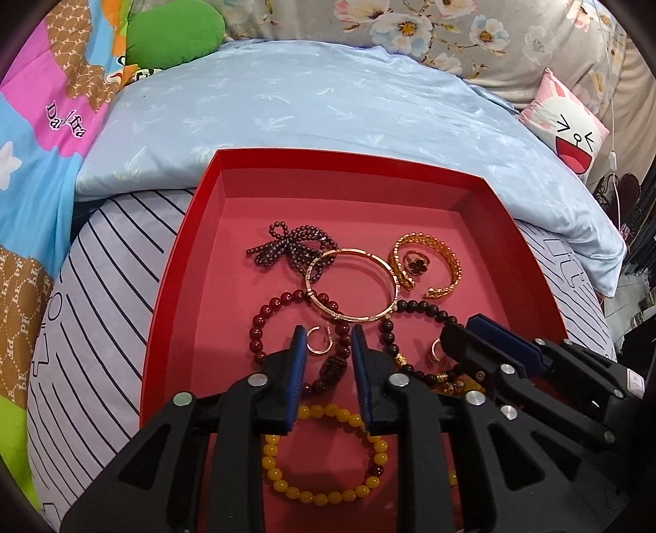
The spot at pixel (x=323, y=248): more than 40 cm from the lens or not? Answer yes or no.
no
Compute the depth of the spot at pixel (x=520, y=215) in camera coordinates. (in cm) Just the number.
23
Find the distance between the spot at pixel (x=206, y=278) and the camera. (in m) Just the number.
0.15
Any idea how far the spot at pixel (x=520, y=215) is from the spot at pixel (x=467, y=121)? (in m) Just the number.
0.24
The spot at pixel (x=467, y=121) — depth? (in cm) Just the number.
36
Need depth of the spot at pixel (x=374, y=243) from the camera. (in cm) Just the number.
19
